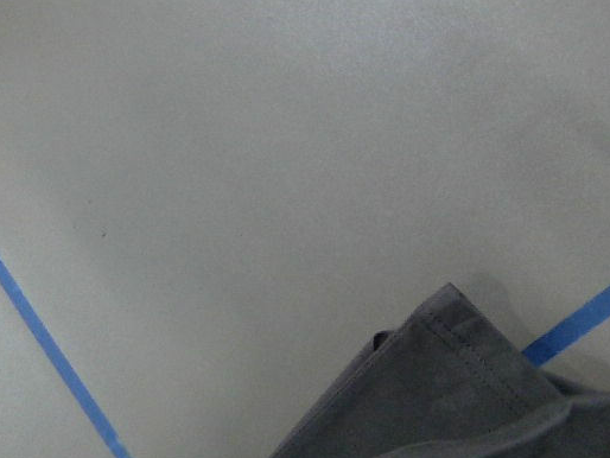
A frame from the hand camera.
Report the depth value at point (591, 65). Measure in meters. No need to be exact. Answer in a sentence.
Point (591, 65) is at a depth of 0.23 m.
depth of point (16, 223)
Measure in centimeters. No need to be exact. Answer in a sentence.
Point (16, 223) has a depth from the camera of 34 cm.
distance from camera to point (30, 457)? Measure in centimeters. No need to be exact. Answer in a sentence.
In camera coordinates, point (30, 457) has a depth of 34 cm.
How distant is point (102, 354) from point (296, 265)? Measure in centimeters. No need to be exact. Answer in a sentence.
The vector from point (296, 265) to point (102, 354) has a length of 13 cm.
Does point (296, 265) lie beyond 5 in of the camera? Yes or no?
Yes.
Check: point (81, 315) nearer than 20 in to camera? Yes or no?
Yes.
